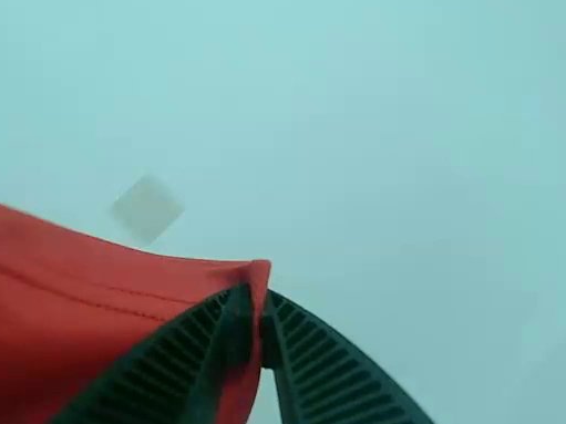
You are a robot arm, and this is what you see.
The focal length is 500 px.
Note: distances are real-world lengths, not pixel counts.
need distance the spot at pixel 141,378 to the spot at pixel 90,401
Straight line: 0.009 m.

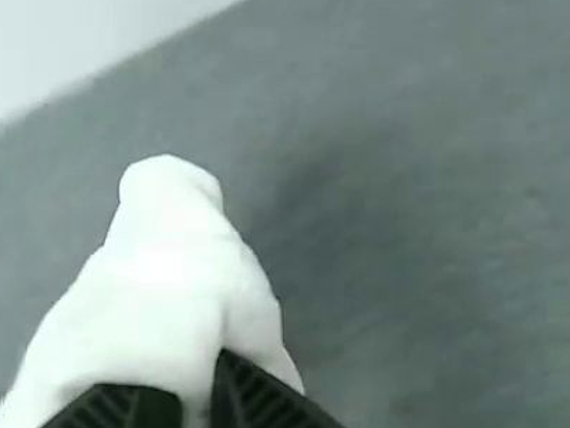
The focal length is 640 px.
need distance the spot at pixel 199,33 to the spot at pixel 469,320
Straight line: 0.250 m.

